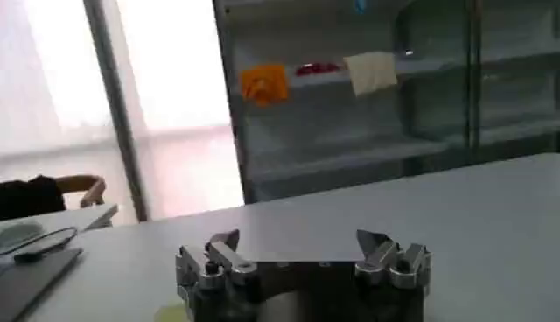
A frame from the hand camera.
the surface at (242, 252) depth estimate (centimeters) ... 46
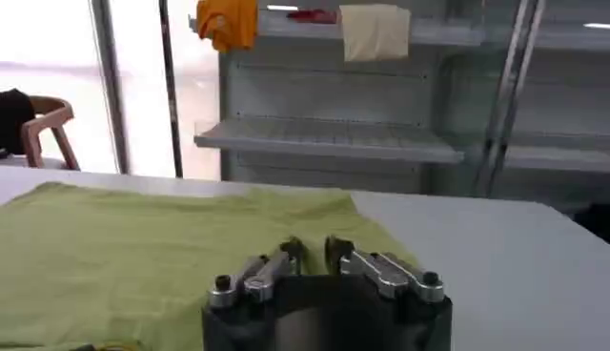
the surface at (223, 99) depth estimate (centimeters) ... 139
